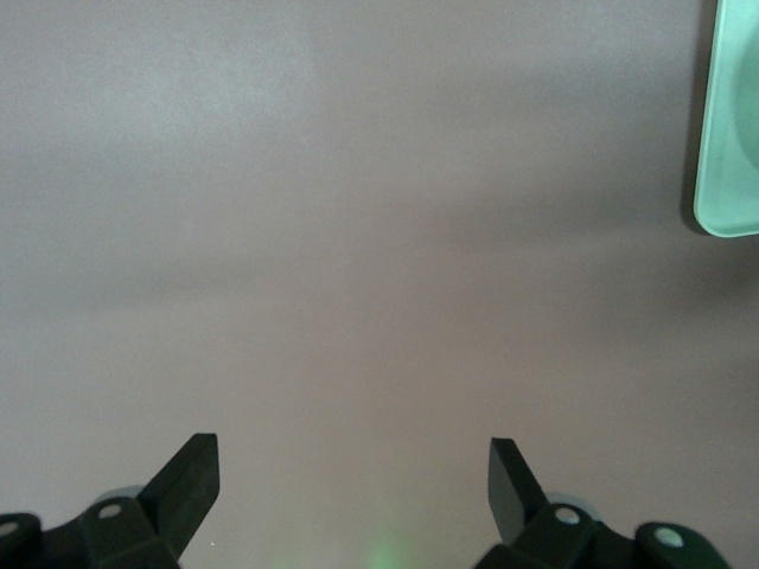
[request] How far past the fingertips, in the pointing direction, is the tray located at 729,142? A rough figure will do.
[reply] 9 in
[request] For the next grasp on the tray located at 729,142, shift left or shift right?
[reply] Right
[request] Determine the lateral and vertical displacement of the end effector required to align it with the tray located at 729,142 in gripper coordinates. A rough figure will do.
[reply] Right: 12 in / up: 7 in
